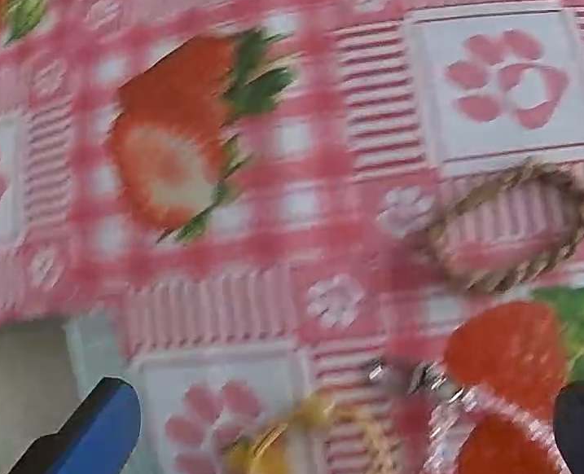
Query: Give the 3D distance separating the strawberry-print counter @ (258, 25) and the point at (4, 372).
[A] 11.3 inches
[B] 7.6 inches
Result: [B]
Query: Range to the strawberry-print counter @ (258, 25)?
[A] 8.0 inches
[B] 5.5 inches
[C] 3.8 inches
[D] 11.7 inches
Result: [A]
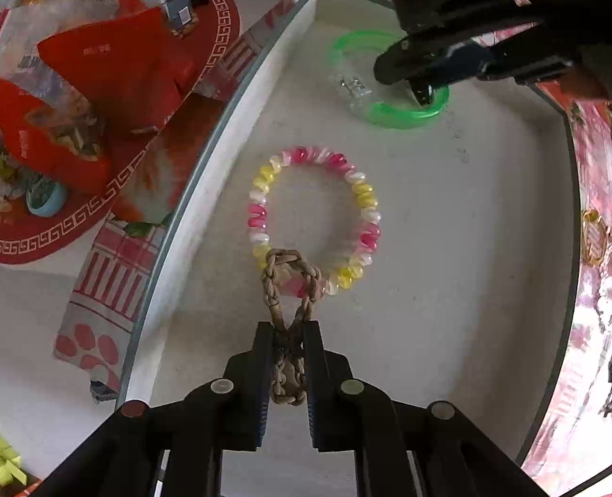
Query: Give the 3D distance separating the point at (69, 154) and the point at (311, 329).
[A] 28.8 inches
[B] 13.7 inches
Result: [B]
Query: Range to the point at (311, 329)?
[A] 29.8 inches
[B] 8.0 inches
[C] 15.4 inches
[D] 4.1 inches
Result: [D]
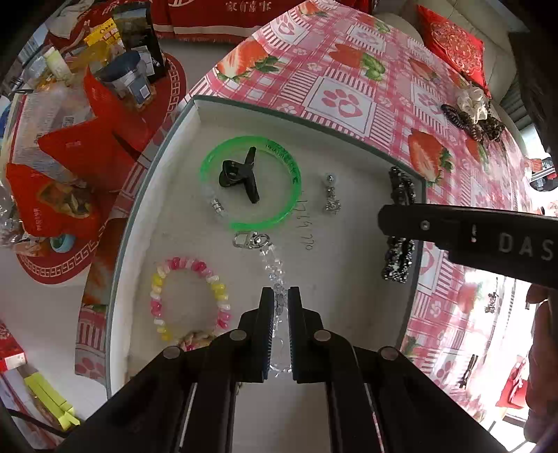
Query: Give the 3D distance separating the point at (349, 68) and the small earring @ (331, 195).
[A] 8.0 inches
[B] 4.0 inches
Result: [A]
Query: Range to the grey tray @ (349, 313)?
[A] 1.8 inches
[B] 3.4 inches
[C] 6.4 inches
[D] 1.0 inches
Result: [C]
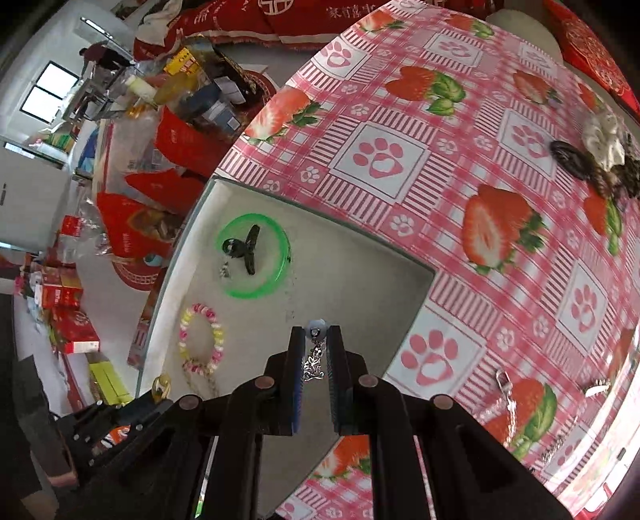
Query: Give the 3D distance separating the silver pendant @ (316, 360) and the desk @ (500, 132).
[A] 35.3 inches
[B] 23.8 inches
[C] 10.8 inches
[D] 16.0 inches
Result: [C]
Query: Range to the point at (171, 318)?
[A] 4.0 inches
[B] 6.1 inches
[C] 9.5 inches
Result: [C]
